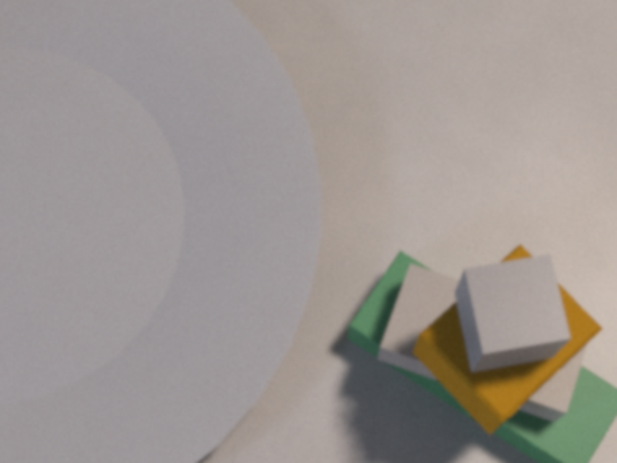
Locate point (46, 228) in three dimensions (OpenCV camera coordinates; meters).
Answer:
(-0.108, -0.001, 0.469)

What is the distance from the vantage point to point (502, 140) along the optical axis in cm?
48.4

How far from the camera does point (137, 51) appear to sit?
489 millimetres

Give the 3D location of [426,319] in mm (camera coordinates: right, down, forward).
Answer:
(44, 33, 413)

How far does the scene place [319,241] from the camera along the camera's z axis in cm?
45.3

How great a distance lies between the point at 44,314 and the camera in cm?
45.7

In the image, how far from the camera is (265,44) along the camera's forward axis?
0.48 metres

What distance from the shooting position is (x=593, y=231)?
0.47 meters

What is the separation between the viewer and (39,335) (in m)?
0.45

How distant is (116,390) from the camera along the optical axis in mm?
443

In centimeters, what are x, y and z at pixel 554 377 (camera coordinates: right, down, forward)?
(9.1, 5.4, 40.5)

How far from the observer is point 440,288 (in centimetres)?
41.6
